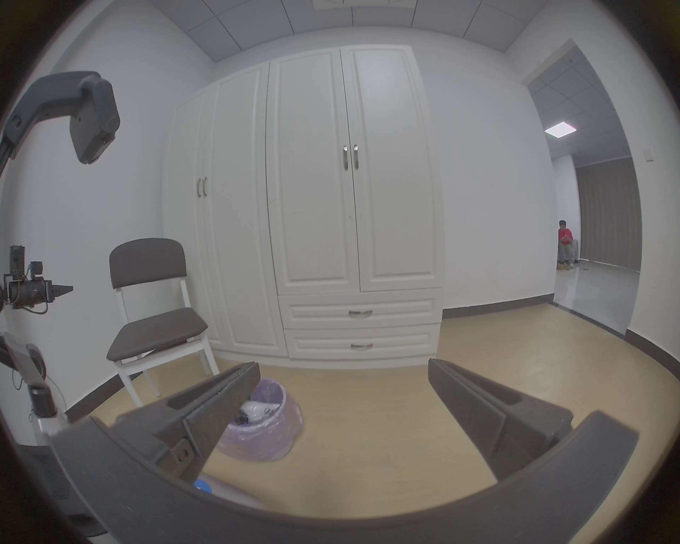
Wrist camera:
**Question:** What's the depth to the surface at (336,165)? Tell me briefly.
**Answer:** Depth: 734 millimetres.

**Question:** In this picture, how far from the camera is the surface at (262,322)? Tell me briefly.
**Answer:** Looks like 912 millimetres.

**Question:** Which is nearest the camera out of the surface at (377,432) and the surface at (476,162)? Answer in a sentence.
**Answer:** The surface at (377,432) is the nearer one.

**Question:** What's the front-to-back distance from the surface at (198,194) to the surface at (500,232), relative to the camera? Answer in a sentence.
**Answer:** It's 394 millimetres farther away.

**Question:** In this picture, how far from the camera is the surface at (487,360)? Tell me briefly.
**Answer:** Somewhere near 814 millimetres.

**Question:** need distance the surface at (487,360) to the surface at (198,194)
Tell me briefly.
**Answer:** 1868 millimetres or so.

